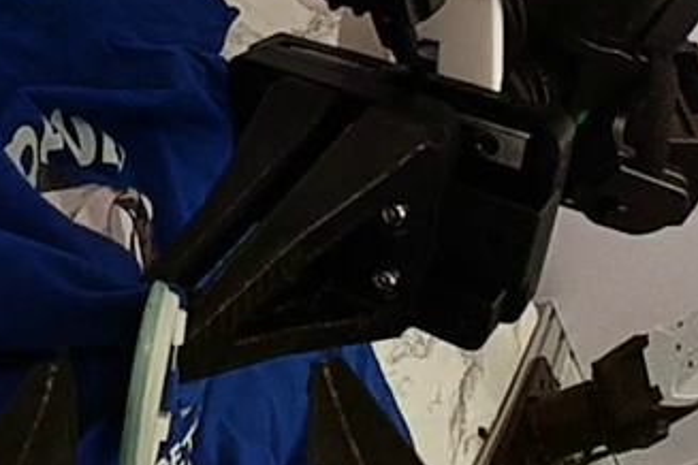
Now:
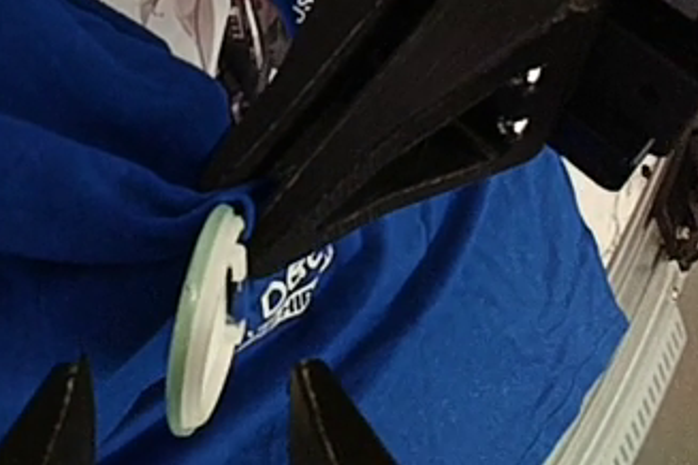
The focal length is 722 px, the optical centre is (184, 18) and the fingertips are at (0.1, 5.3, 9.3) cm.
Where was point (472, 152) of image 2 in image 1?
[354, 307]
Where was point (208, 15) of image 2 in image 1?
[118, 231]
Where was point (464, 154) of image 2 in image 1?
[348, 308]
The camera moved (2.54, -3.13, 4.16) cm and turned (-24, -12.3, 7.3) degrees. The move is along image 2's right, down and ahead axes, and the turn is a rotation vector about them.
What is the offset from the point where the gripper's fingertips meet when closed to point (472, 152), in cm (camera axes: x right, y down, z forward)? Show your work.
In image 1: (354, 307)
Lens distortion: too large to triangulate
Estimated depth: about 14.4 cm
Right of the camera: about 6.2 cm
Down from the camera: about 2.9 cm
From the fingertips = (right, down, depth) - fingertips = (6.2, 2.9, 14.4) - (0.1, 5.3, 9.3) = (6.1, -2.4, 5.1) cm
Between the fingers? no
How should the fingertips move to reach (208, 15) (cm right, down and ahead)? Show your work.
In image 1: (118, 231)
Lens distortion: too large to triangulate
Estimated depth: about 26.3 cm
Right of the camera = (x - centre x) * depth / focal length = (208 - 184) * 26.3 / 722 = 0.9 cm
Down from the camera = (y - centre y) * depth / focal length = (15 - 18) * 26.3 / 722 = -0.1 cm
From the fingertips = (right, down, depth) - fingertips = (0.9, -0.1, 26.3) - (0.1, 5.3, 9.3) = (0.8, -5.4, 17.0) cm
Between the fingers? no
